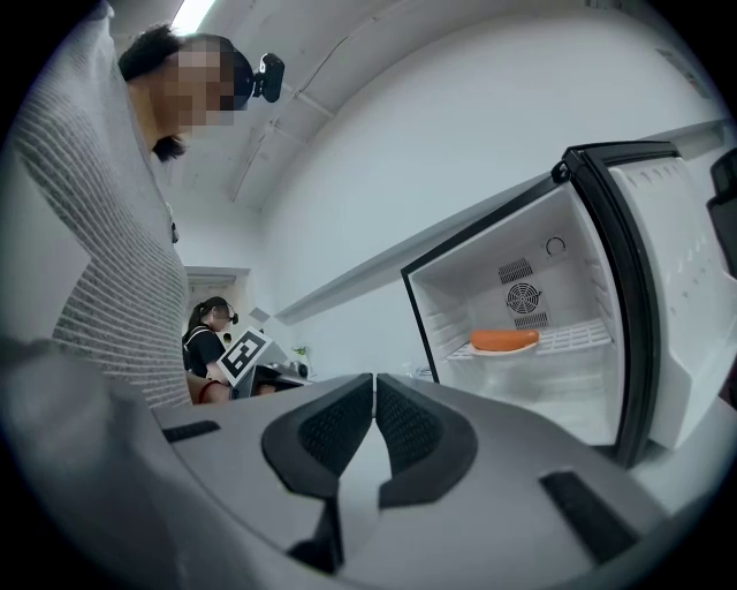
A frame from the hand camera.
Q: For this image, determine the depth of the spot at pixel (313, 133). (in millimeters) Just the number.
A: 1391
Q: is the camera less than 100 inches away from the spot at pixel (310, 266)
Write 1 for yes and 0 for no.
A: 1
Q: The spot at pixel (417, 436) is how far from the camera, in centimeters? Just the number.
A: 6.6
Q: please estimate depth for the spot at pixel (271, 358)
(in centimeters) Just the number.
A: 16.4
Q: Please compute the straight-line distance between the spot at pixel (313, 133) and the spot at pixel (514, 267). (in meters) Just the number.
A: 2.116
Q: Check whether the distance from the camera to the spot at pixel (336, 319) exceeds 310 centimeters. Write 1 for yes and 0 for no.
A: 0
